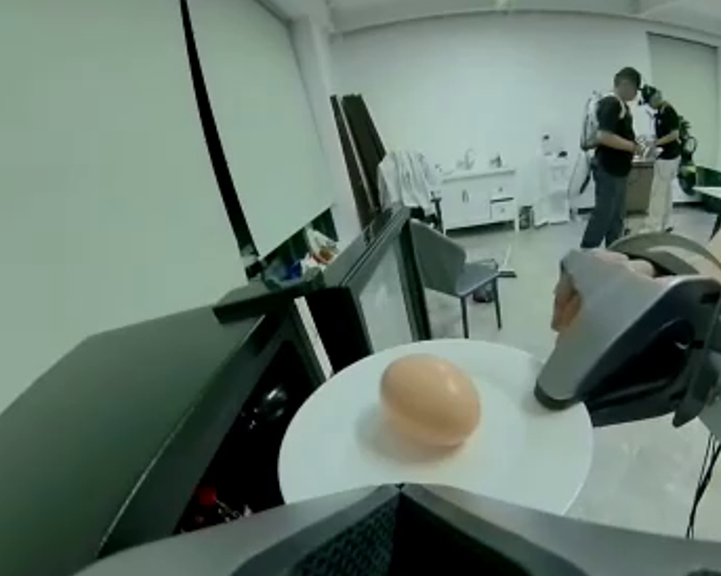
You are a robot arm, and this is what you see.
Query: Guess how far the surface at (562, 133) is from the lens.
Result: I'd say 3.38 m.
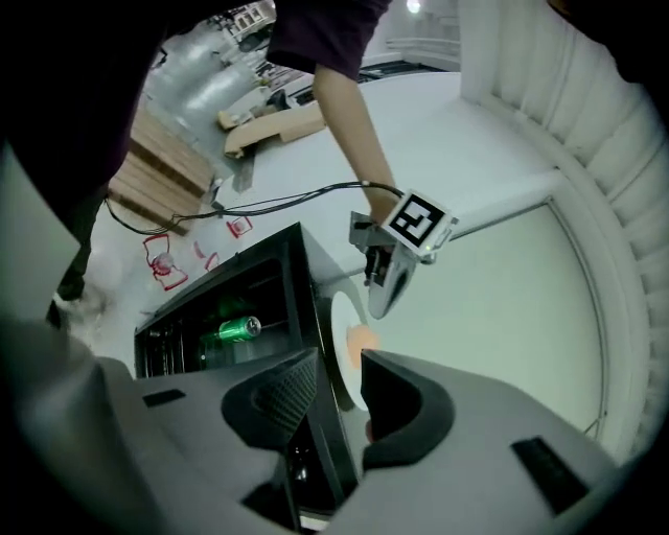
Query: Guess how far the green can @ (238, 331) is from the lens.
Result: I'd say 0.36 m.
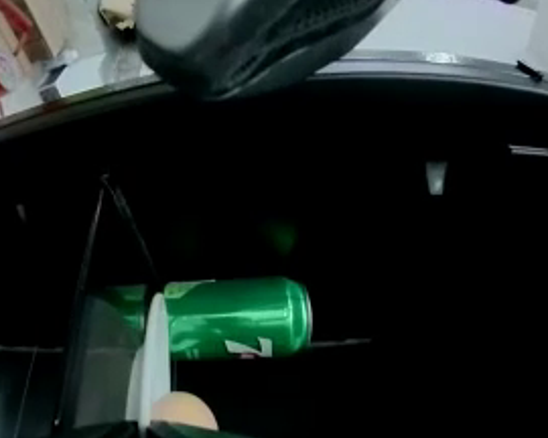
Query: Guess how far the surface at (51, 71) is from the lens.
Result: I'd say 1.22 m.
